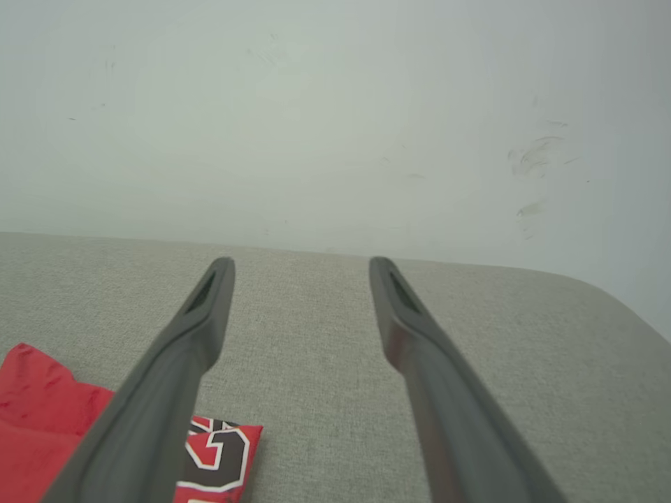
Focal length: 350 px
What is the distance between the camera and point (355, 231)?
approximately 66.6 cm
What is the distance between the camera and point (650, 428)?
approximately 25.8 cm
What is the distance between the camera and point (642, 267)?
approximately 67.0 cm
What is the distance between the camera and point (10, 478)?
approximately 16.8 cm
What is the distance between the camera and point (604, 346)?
approximately 33.6 cm
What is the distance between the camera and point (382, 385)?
approximately 26.6 cm
